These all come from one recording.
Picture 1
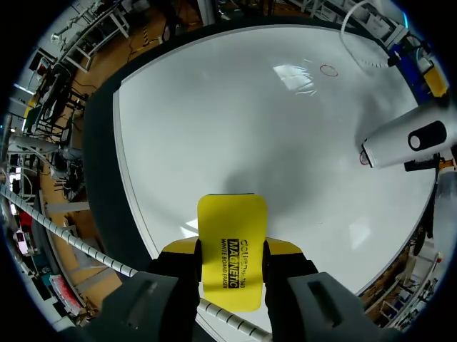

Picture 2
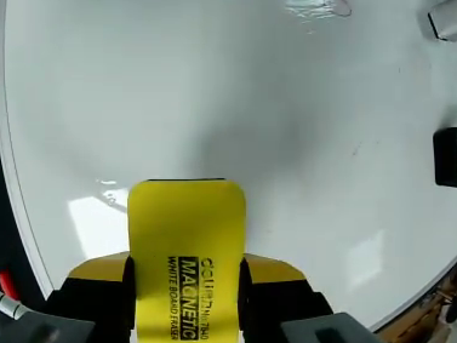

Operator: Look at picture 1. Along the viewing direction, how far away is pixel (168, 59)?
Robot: About 0.20 m
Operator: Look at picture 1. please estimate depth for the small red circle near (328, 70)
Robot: About 0.18 m
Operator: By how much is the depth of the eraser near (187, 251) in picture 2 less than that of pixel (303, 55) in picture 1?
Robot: 0.08 m
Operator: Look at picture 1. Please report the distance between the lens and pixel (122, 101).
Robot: About 0.20 m
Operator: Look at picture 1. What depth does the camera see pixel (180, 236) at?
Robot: About 0.17 m
